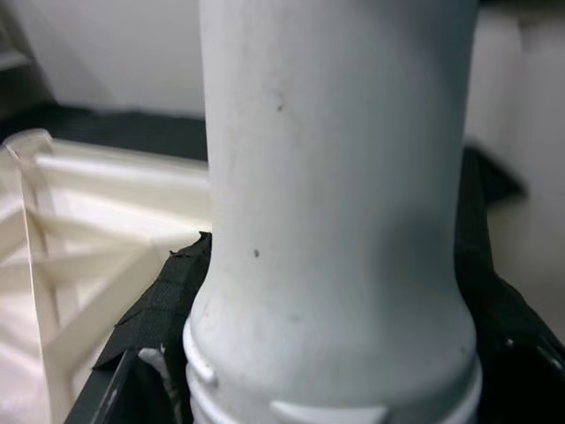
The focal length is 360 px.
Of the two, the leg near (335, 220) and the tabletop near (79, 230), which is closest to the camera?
leg
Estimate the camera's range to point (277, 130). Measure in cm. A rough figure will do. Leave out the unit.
6
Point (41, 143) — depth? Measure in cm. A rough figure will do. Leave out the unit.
48
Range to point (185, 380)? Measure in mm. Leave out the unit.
61
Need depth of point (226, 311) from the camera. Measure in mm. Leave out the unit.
61
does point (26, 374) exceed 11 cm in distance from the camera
Yes
